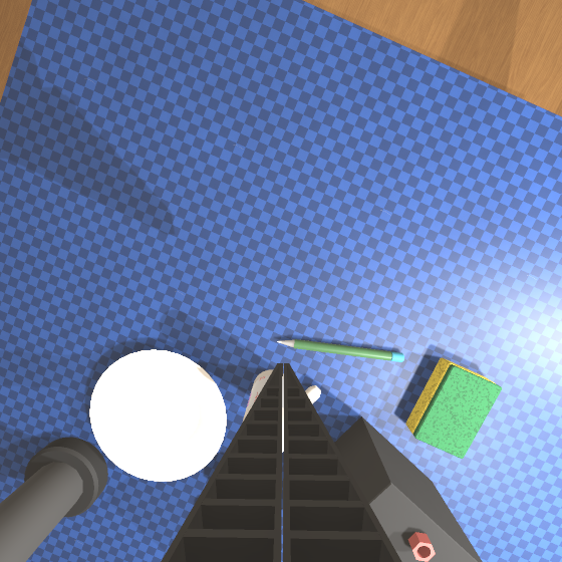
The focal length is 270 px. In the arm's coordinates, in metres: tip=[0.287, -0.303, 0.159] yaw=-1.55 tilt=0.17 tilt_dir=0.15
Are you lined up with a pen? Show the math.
Pen: pixel (344, 350)
Spot straight below the gripper: (286, 323)
Error right in the image ≈ 0.065 m
Error up in the image ≈ -0.027 m
Image right, in the arm's axes = (cos(yaw), sin(yaw)) = (cos(-1.55), sin(-1.55)) = (0.021, -1.000)
Image up, in the arm's axes = (-sin(yaw), cos(yaw)) = (1.000, 0.021)
Move = error right * image right + error up * image up = 0.065 * (0.021, -1.000) + (-0.027) * (1.000, 0.021) = (-0.026, -0.066) m
Target = tip + move = (0.287, -0.303) + (-0.026, -0.066) = (0.261, -0.369) m
Length of the move = sqrt((-0.026)^2 + (-0.066)^2) = 0.071 m
Lined up (within 0.02 m)? 0.071 >= 0.02, so no
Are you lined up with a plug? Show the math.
Plug: pixel (313, 393)
Spot straight below the gripper: (286, 323)
Error right in the image ≈ 0.032 m
Error up in the image ≈ -0.079 m
Image right, in the arm's axes = (cos(yaw), sin(yaw)) = (cos(-1.55), sin(-1.55)) = (0.021, -1.000)
Image up, in the arm's axes = (-sin(yaw), cos(yaw)) = (1.000, 0.021)
Move = error right * image right + error up * image up = 0.032 * (0.021, -1.000) + (-0.079) * (1.000, 0.021) = (-0.078, -0.034) m
Target = tip + move = (0.287, -0.303) + (-0.078, -0.034) = (0.209, -0.337) m
Length of the move = sqrt((-0.078)^2 + (-0.034)^2) = 0.085 m
Lined up (within 0.02 m)? 0.085 >= 0.02, so no
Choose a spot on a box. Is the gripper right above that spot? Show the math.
Box: pixel (402, 497)
Spot straight below the gripper: (286, 323)
Error right in the image ≈ 0.100 m
Error up in the image ≈ -0.121 m
Image right, in the arm's axes = (cos(yaw), sin(yaw)) = (cos(-1.55), sin(-1.55)) = (0.021, -1.000)
Image up, in the arm's axes = (-sin(yaw), cos(yaw)) = (1.000, 0.021)
Move = error right * image right + error up * image up = 0.100 * (0.021, -1.000) + (-0.121) * (1.000, 0.021) = (-0.119, -0.103) m
Target = tip + move = (0.287, -0.303) + (-0.119, -0.103) = (0.168, -0.406) m
Length of the move = sqrt((-0.119)^2 + (-0.103)^2) = 0.157 m
Lined up (within 0.02 m)? 0.157 >= 0.02, so no
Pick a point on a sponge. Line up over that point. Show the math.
Sponge: pixel (453, 407)
Spot straight below the gripper: (286, 323)
Error right in the image ≈ 0.178 m
Error up in the image ≈ -0.082 m
Image right, in the arm's axes = (cos(yaw), sin(yaw)) = (cos(-1.55), sin(-1.55)) = (0.021, -1.000)
Image up, in the arm's axes = (-sin(yaw), cos(yaw)) = (1.000, 0.021)
Move = error right * image right + error up * image up = 0.178 * (0.021, -1.000) + (-0.082) * (1.000, 0.021) = (-0.078, -0.180) m
Target = tip + move = (0.287, -0.303) + (-0.078, -0.180) = (0.209, -0.483) m
Length of the move = sqrt((-0.078)^2 + (-0.180)^2) = 0.196 m
Lined up before the move (within 0.02 m)? 0.196 >= 0.02, so no
